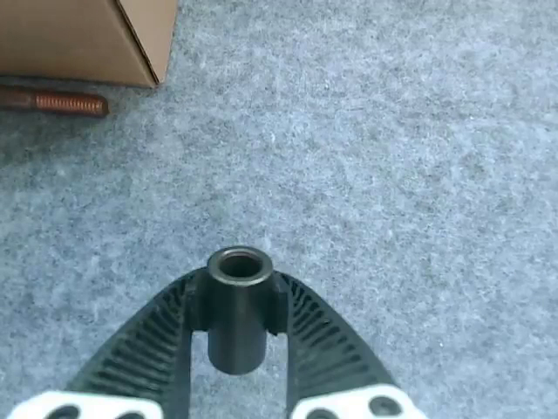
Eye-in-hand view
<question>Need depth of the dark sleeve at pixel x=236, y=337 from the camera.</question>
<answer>0.117 m</answer>
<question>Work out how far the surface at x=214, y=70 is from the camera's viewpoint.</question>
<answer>0.178 m</answer>
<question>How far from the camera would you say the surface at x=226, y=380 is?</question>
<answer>0.148 m</answer>
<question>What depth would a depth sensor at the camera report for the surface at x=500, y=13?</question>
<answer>0.186 m</answer>
